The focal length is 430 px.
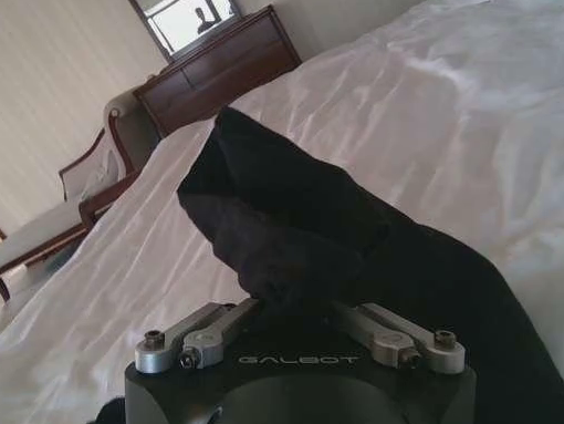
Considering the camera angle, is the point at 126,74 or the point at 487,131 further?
the point at 126,74

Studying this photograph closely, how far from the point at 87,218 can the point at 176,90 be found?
1.520 meters

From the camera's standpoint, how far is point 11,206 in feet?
12.864

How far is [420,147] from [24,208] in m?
4.253

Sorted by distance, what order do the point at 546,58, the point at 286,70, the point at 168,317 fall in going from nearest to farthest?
the point at 168,317
the point at 546,58
the point at 286,70

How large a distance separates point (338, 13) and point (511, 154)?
3.208 m

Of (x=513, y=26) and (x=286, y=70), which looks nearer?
(x=513, y=26)

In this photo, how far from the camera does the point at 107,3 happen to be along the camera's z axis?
3.219 metres

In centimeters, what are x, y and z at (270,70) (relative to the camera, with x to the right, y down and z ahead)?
(-8.2, -98.8, 299.3)

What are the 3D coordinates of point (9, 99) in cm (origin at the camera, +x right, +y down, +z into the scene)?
(-230.2, -95.3, 351.3)

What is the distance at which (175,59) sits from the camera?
3.360 metres

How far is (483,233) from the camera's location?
0.365 metres

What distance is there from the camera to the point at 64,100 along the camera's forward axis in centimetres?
352.9

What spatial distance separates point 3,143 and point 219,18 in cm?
219.3

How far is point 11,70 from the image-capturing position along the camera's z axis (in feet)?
11.212

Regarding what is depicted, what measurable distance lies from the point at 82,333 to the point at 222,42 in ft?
8.764

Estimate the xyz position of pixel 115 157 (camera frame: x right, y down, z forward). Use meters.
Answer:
(-1.199, -0.392, 3.067)

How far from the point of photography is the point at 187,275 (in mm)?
568

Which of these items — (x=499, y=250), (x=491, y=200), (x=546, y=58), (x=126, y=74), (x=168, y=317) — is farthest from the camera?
(x=126, y=74)

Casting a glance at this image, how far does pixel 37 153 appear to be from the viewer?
3.716 metres

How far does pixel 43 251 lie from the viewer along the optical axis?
10.910ft

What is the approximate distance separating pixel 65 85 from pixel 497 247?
3.852 metres

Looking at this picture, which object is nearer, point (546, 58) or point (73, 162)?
point (546, 58)
